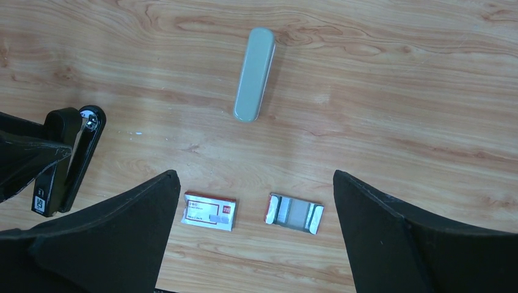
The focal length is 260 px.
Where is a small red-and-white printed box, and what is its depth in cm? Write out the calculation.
Location: (209, 212)
Opposite edges: (185, 207), (233, 215)
Apparent span = sqrt((233 - 185)^2 + (215 - 207)^2) = 49 px
Actual span ≈ 6.4 cm
Depth = focal length * actual span / apparent span = 260 * 6.4 / 49 = 34.0 cm
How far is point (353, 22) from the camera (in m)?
0.318
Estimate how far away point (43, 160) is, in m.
0.271
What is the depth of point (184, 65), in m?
0.335
